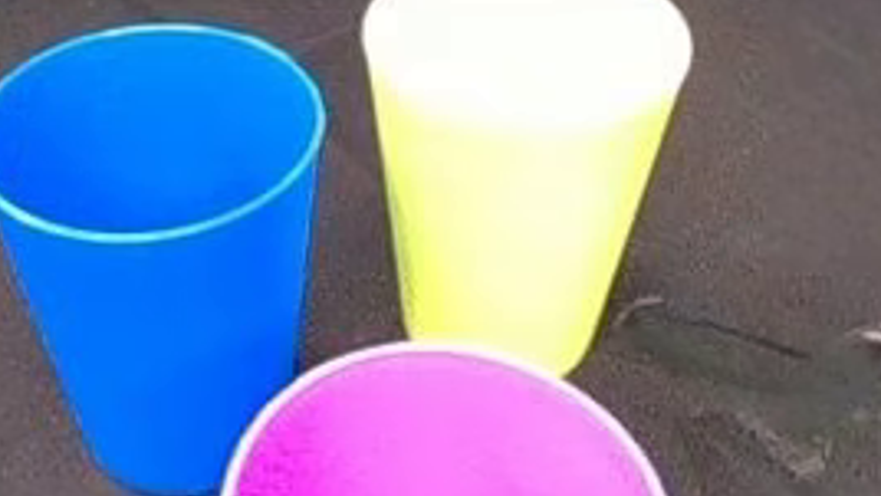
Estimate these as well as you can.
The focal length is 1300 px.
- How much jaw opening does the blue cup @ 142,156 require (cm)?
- It measures about 5.4 cm.
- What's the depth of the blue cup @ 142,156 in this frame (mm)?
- The depth is 270 mm.
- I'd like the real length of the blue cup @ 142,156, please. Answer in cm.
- Somewhere around 9.1 cm.
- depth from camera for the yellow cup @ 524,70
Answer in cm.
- It's about 25.1 cm away.
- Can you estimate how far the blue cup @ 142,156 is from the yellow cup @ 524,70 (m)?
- roughly 0.081 m
